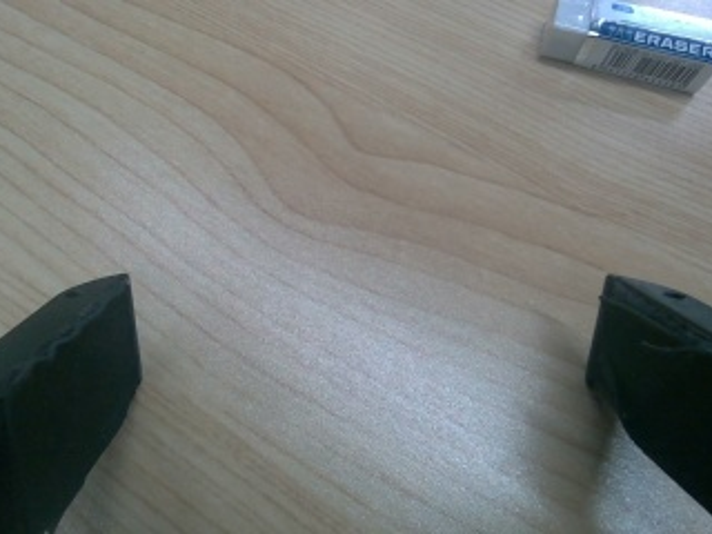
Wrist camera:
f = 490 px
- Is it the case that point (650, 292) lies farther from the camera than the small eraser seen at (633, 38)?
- No
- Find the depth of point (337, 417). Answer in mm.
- Roughly 94 millimeters
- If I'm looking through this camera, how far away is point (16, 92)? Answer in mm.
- Roughly 127 millimeters
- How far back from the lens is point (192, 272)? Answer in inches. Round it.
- Roughly 4 inches
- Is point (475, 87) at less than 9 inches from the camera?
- Yes
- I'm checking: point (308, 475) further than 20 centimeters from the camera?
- No
